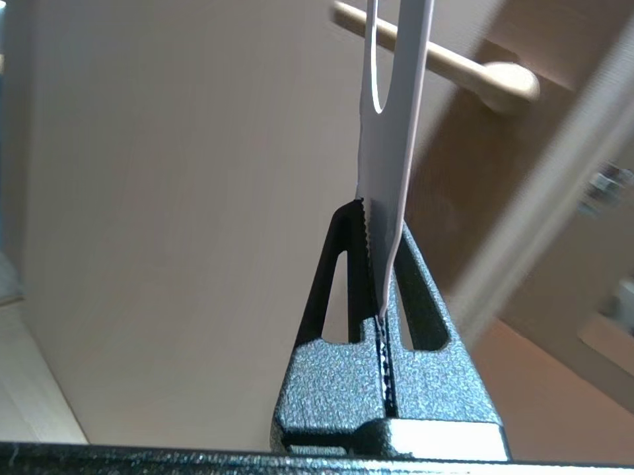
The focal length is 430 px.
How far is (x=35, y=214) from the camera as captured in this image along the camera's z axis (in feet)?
3.136

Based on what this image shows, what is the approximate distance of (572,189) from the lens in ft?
0.906

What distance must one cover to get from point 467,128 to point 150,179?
0.452 meters

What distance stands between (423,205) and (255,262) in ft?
0.704

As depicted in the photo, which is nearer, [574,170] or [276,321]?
[574,170]

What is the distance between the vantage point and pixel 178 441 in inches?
25.69

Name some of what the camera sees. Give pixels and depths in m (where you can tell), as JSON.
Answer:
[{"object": "door handle", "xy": [462, 70], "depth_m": 0.255}, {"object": "sign", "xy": [391, 142]}]

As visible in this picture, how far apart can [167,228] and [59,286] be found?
0.493 meters

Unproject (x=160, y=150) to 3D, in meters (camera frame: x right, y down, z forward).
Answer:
(-0.207, -0.115, 0.572)

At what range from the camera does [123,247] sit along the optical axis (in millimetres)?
683

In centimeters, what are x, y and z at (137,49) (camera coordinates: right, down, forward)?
(-24.1, -25.2, 57.9)

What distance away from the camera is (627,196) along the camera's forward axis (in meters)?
0.834

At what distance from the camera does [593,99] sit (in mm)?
257

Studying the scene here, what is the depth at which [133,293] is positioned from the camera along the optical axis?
0.683 meters

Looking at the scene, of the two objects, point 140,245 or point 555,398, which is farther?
point 555,398

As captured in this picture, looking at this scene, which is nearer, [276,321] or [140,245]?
[276,321]

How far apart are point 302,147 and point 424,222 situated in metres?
0.144

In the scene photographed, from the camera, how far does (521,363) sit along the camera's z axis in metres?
0.906
